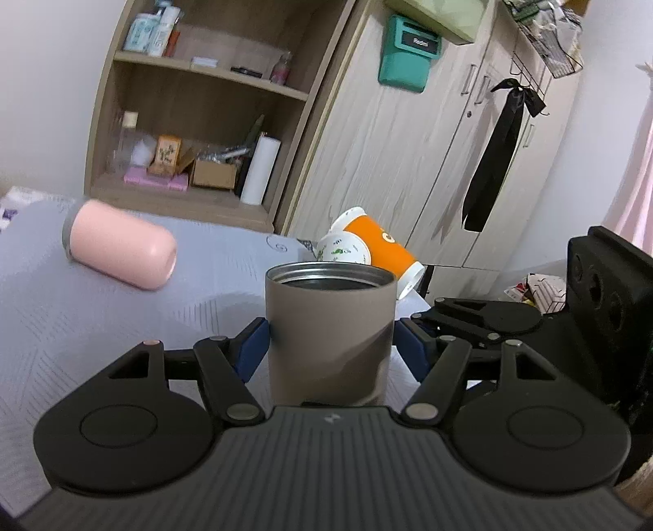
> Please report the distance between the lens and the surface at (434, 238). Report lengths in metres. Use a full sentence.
Seen from the camera, the surface at (434, 238) lies at a depth of 0.961 m.
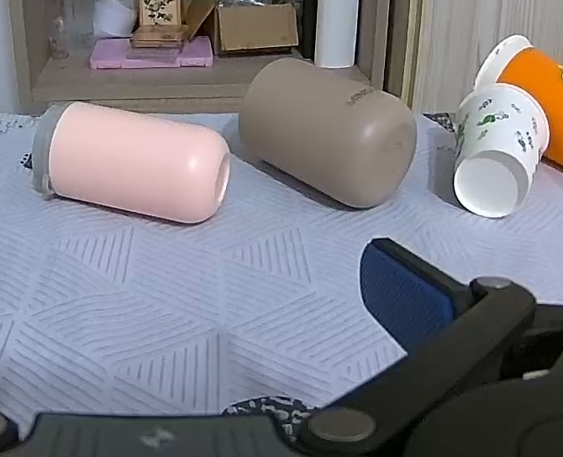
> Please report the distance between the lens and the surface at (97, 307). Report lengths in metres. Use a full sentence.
Seen from the camera, the surface at (97, 307) lies at a depth of 0.314 m.
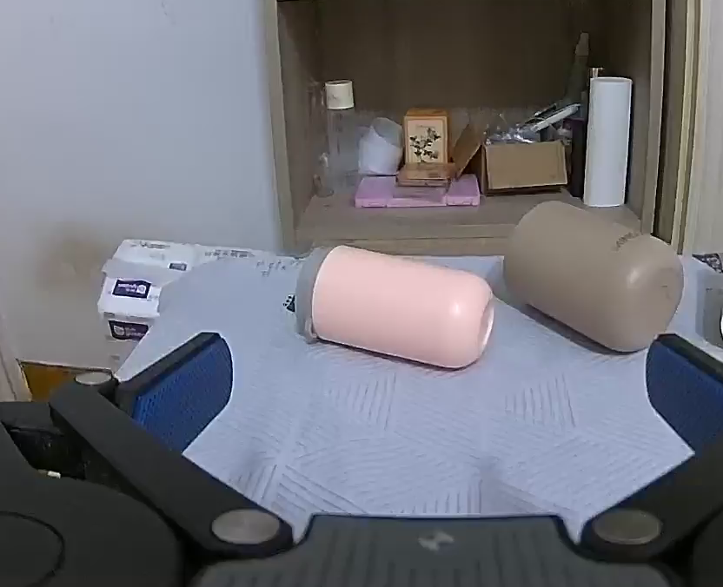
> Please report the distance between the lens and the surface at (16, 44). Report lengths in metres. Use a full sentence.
Seen from the camera, the surface at (16, 44) lies at a depth of 1.135 m.
